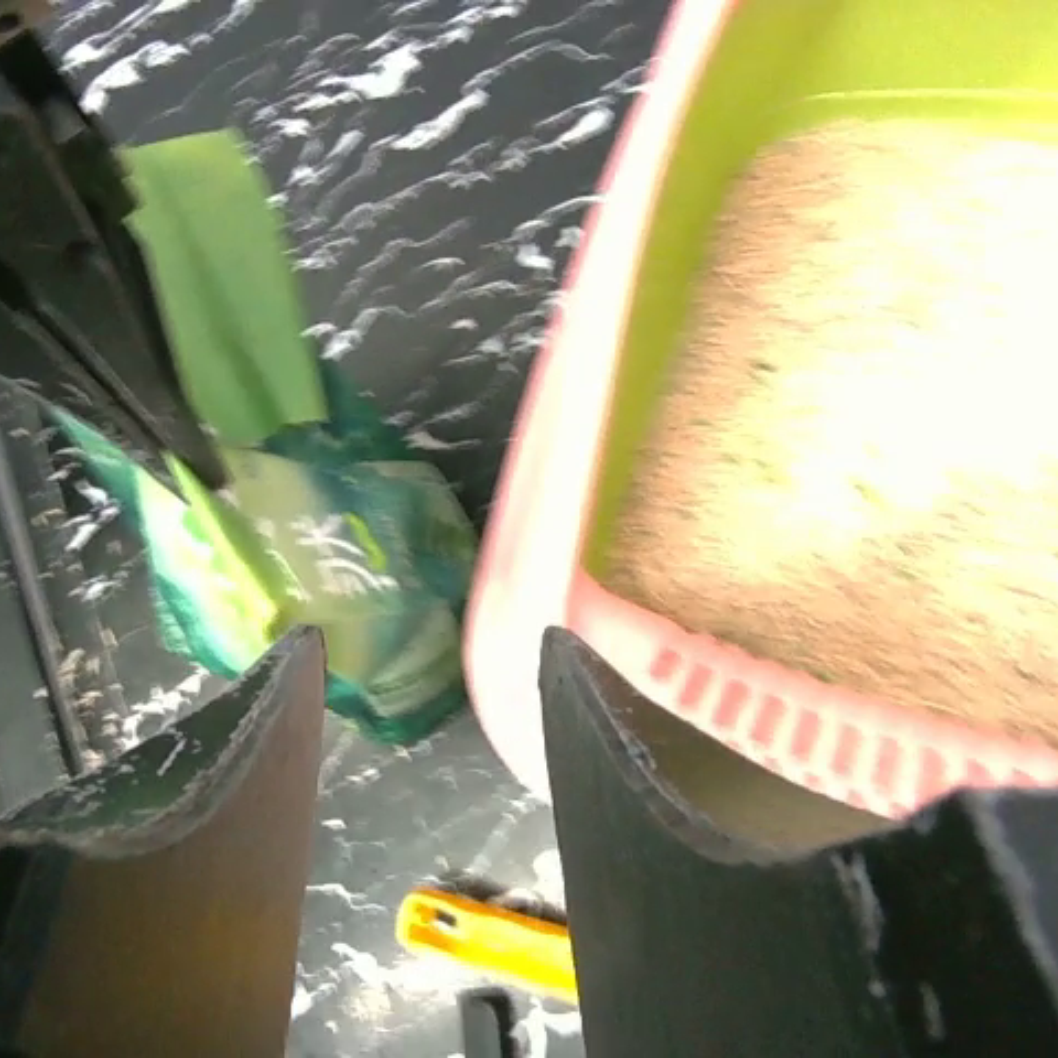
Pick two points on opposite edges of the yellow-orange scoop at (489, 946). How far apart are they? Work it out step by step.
Actual size ≈ 2.5 cm
Edges: (482, 971), (502, 909)
Apparent size = √((502 − 482)² + (971 − 909)²) = 65 px
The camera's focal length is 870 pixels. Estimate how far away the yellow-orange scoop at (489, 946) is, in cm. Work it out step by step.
Depth = focal length × actual size / apparent size = 870 × 2.5 / 65 = 33.5 cm
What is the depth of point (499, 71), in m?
0.472
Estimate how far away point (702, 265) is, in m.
0.395
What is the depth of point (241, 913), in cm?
8.5
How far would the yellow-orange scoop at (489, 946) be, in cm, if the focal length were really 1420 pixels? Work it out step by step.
Depth = focal length × actual size / apparent size = 1420 × 2.5 / 65 = 54.6 cm
